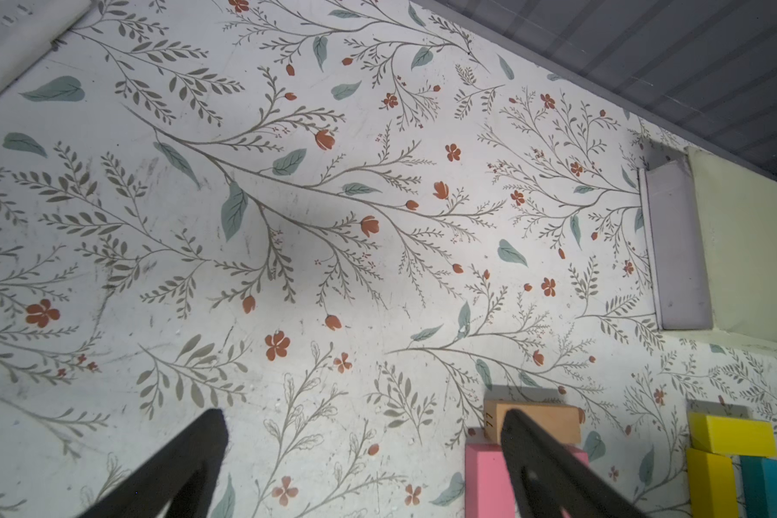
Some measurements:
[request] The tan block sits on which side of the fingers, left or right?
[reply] right
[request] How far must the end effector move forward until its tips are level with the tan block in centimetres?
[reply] 8.1 cm along the approach axis.
